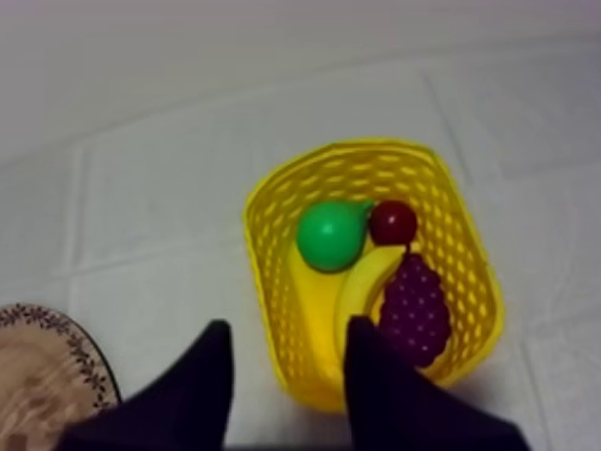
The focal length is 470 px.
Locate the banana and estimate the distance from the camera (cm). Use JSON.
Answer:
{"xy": [365, 282], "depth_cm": 40.5}

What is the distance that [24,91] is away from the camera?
0.51 m

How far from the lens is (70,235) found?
1.697 ft

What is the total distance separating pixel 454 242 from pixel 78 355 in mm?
389

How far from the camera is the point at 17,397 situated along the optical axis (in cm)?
43.1

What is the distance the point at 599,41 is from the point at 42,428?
0.89m

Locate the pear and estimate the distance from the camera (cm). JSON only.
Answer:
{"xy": [329, 234], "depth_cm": 41.3}

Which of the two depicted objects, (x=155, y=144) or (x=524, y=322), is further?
(x=155, y=144)

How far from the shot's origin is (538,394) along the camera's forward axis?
0.37 meters

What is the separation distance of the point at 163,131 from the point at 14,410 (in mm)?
387

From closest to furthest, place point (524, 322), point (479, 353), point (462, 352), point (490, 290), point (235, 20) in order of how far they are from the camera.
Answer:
point (479, 353) < point (490, 290) < point (462, 352) < point (524, 322) < point (235, 20)

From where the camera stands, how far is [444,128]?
0.51 metres

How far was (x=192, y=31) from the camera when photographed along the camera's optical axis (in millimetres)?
497

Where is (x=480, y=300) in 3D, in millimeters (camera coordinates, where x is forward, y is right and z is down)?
(351, 144, 60)

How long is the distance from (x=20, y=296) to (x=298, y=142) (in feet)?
1.26

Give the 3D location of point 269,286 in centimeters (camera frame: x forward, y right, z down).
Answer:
(38.2, -2.6, 5.0)

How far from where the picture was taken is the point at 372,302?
0.41 m

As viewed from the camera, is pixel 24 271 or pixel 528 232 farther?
pixel 24 271

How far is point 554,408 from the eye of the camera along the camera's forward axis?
1.185 feet
